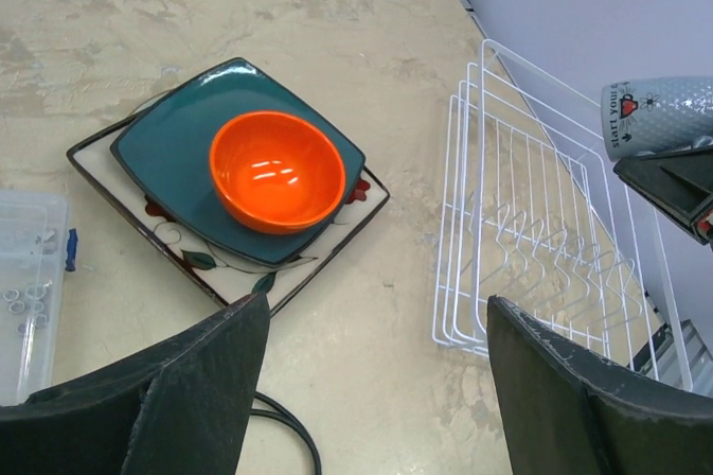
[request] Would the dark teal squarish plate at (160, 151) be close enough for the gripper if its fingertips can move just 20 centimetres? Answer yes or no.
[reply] No.
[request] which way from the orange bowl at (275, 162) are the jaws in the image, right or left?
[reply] Right.
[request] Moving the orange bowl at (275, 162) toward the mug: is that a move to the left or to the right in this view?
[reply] Right.
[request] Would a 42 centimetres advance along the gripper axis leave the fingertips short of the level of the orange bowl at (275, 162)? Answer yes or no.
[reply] No.
